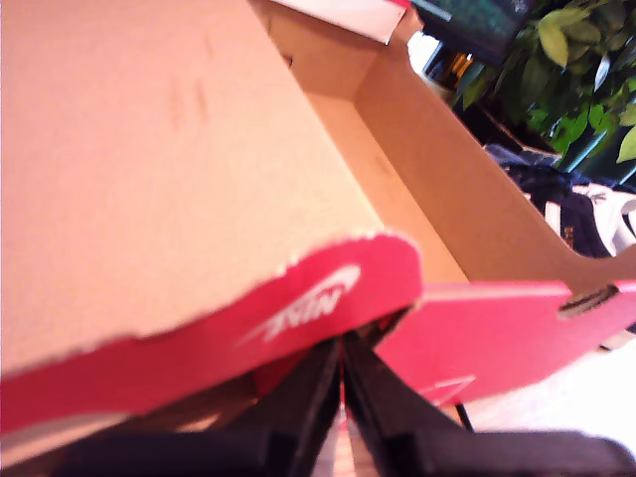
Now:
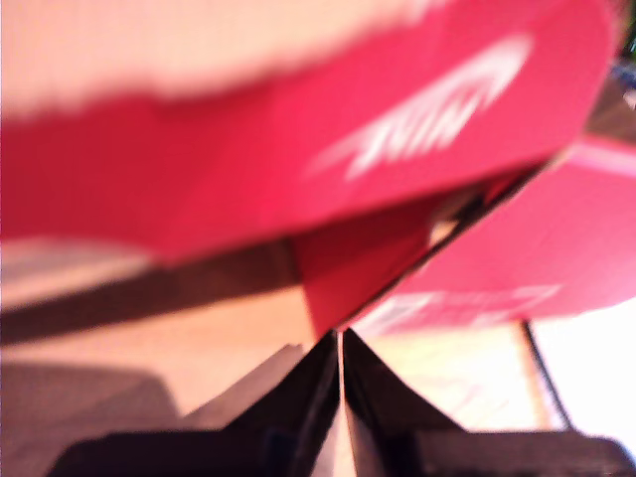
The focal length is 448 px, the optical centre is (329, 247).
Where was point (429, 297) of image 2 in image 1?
hidden
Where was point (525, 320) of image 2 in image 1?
[458, 404]
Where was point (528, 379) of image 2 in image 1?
hidden
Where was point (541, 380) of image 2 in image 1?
hidden
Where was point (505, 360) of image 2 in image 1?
hidden
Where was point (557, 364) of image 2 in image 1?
hidden
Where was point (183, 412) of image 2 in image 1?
out of view
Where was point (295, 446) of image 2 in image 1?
on the gripper
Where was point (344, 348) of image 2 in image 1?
on the gripper
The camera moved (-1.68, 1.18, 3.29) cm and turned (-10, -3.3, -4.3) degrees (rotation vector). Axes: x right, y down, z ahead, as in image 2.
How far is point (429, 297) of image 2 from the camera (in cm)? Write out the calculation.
Match in image 1: hidden, so can't triangulate
Estimated depth ≈ 15.5 cm
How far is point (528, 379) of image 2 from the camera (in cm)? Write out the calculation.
Match in image 1: hidden, so can't triangulate
Estimated depth ≈ 22.7 cm
